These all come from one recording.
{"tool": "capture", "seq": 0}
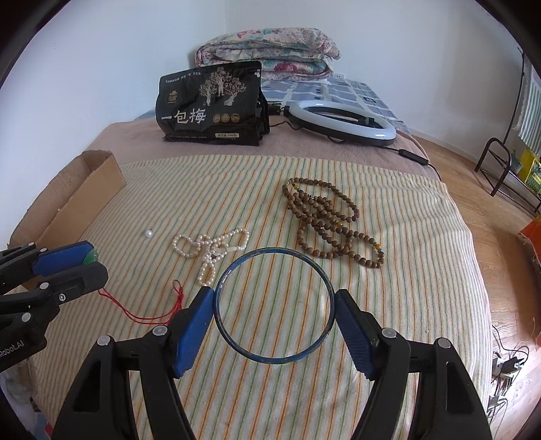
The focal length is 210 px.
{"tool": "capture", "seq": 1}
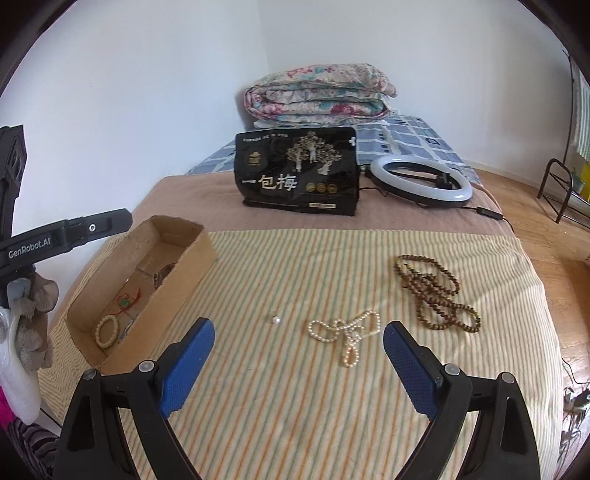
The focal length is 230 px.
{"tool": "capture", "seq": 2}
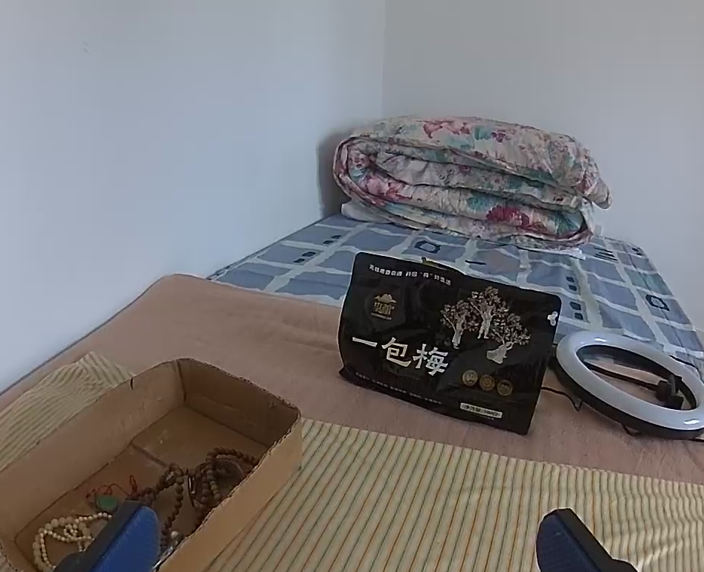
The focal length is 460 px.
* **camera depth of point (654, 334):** 0.754m
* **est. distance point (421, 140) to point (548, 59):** 0.705m
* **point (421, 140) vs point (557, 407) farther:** point (421, 140)
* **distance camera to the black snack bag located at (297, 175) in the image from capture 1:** 0.386m
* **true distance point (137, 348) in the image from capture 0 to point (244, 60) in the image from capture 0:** 1.196m
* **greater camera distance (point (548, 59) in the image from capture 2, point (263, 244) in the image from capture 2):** point (548, 59) in the image from capture 2
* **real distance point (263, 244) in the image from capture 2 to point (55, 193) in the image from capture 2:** 0.584m
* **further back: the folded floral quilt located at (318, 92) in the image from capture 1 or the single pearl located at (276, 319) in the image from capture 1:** the folded floral quilt
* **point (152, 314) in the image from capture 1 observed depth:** 0.232m
